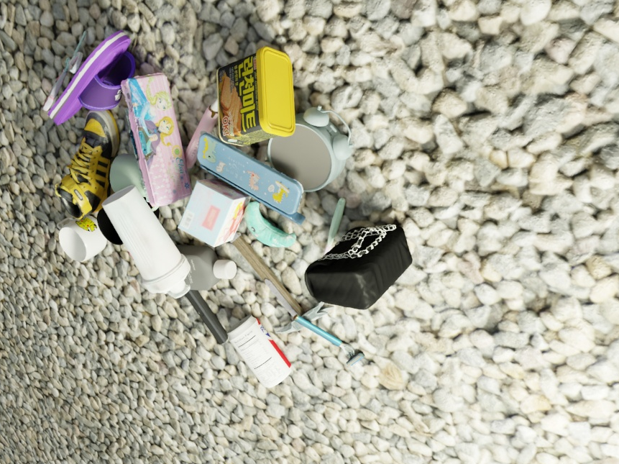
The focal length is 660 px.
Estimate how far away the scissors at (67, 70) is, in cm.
123.5
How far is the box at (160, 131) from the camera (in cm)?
119.0
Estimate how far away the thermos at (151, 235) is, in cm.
124.6
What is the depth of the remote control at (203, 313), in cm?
138.4
